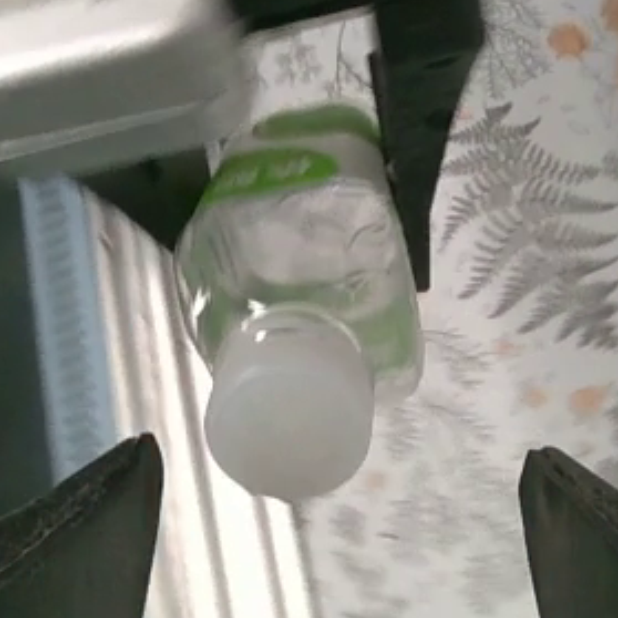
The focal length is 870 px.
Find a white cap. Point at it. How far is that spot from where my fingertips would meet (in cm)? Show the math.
Where the fingertips would meet: pixel (339, 463), depth ≈ 14.9 cm
White cap: pixel (289, 419), depth ≈ 16.5 cm
Forward = object depth − fingertip depth = 16.5 − 14.9 = 1.6 cm
Right of the fingertips ≈ -1.0 cm
Down from the fingertips ≈ -0.6 cm
Distance = √(forward² + right² + down²) = √(1.6² + (-1.0)² + (-0.6)²) = 2.0 cm
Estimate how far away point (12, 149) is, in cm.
12.4
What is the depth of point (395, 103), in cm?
19.1
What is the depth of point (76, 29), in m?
0.108
